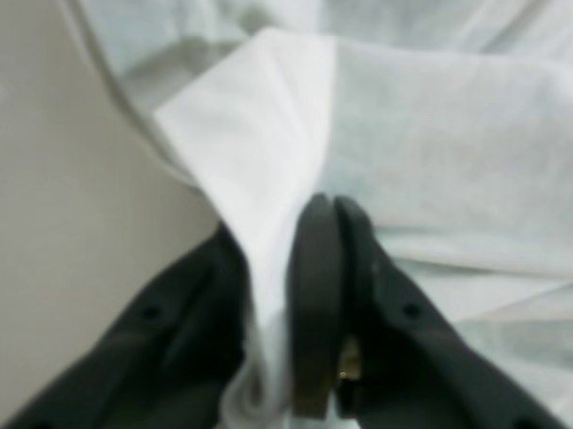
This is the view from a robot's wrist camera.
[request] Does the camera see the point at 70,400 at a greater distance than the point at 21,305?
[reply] no
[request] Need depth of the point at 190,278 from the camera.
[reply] ~9.3 cm
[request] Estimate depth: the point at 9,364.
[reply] ~11.4 cm
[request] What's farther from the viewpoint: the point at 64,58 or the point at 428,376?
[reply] the point at 64,58
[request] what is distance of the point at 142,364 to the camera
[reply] ~7.3 cm
